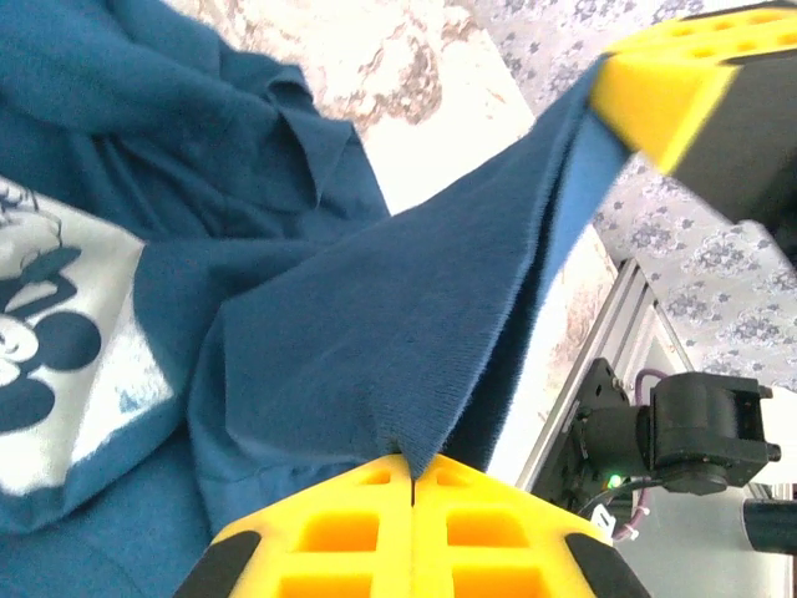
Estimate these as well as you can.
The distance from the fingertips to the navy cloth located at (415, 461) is 1.3cm.
